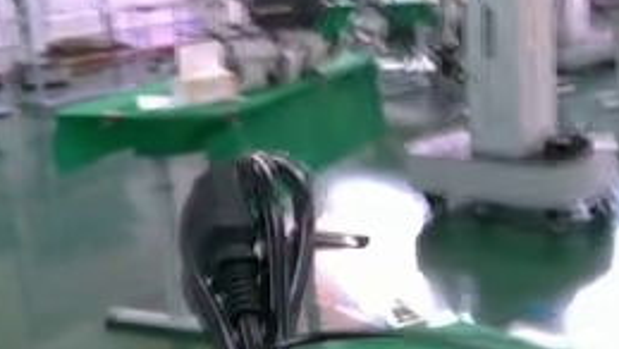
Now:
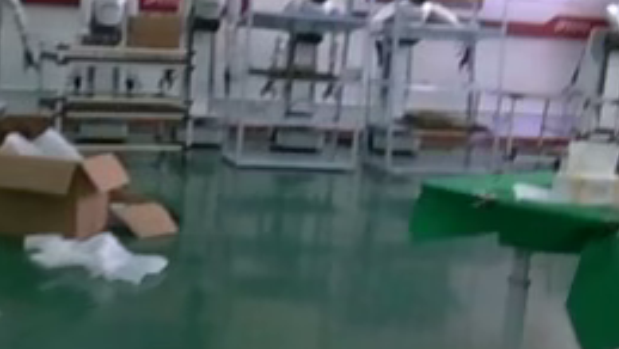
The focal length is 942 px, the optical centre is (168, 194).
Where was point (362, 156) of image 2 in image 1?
[16, 96]
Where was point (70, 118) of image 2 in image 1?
out of view
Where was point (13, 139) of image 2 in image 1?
out of view
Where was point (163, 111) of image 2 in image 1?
out of view
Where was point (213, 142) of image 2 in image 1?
out of view
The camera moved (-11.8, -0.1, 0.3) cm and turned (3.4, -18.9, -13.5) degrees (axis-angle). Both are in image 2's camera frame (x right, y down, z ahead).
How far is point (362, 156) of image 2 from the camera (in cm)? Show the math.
Match in image 1: (16, 96)
Lens distortion: small
With the camera's turn undone = (16, 96) rotated by (-3.4, 18.9, 13.5) degrees = (347, 156)
Parallax in x = 347 − 362 = -15 px
Pixels from centre = 347 − 168 = 179 px
Depth = (focal length × move right − pixels from centre × move ahead) / parallax = (942 × (-11.8) − 179 × 0.3) / (-15) = (-11115.6 − 53.7) / (-15) = -11169.3 / (-15) = 744.6 cm
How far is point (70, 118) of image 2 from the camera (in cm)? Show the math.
Match in image 1: out of view, so can't triangulate
Depth ≈ 693.2 cm
